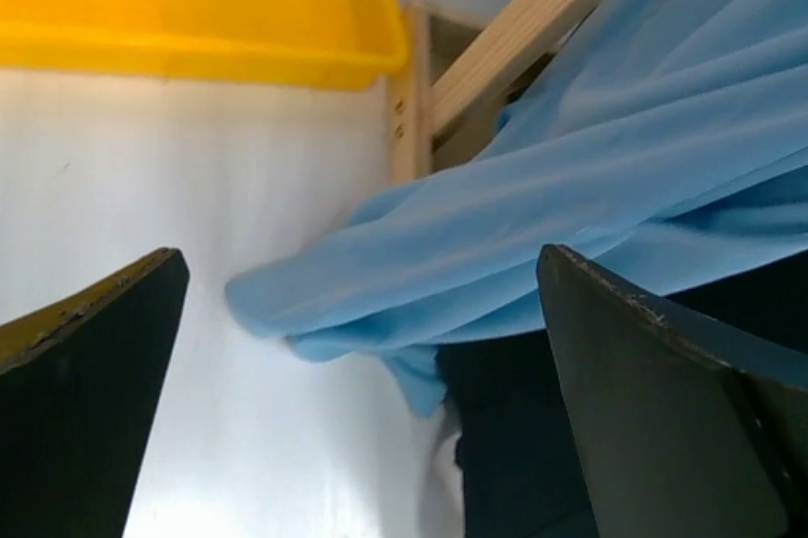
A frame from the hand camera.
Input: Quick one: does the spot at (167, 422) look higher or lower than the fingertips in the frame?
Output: The spot at (167, 422) is lower in the frame.
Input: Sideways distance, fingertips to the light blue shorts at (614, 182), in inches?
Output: About 3.8 in to the right, I think.
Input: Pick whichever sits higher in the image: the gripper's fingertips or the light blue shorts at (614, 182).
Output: The light blue shorts at (614, 182) is higher in the image.
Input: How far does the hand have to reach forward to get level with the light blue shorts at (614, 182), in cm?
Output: Close to 6.2 cm.
